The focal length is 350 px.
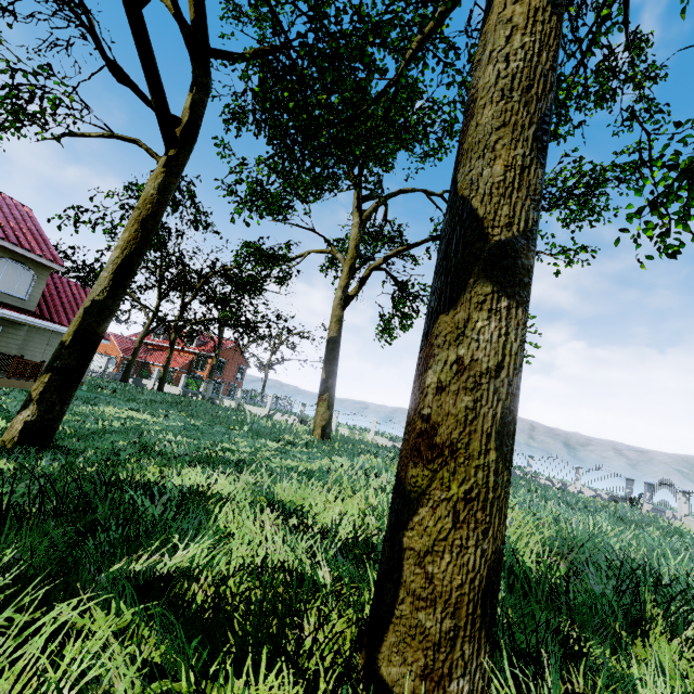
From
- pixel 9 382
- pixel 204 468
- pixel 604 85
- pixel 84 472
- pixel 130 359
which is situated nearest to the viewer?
pixel 84 472

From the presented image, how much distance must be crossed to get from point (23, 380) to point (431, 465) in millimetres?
19998

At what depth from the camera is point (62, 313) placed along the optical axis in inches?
813

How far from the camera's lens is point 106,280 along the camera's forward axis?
26.1ft

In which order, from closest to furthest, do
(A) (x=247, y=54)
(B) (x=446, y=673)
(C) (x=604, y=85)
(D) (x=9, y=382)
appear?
1. (B) (x=446, y=673)
2. (A) (x=247, y=54)
3. (D) (x=9, y=382)
4. (C) (x=604, y=85)

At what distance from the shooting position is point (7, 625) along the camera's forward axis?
249 cm

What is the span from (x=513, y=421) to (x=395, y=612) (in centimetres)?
172

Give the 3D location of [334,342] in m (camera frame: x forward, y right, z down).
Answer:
(22.44, -0.81, -0.32)

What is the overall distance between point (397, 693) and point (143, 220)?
31.9 feet

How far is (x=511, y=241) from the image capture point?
2.83 m

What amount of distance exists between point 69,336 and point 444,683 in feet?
28.7

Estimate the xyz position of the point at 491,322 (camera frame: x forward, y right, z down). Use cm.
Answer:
(273, 114, -19)

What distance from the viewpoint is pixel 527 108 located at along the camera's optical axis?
2.93 m

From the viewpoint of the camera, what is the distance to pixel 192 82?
32.3 feet

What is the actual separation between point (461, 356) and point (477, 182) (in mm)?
1492

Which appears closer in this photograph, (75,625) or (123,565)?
(75,625)

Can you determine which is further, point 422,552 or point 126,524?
point 126,524

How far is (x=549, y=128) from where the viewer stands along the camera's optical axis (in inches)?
122

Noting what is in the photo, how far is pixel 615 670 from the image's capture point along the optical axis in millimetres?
3990

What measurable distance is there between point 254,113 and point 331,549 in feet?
54.6

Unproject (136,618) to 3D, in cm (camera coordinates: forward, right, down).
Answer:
(286, -174, 224)

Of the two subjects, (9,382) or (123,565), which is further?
(9,382)

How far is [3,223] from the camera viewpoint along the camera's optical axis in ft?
55.1
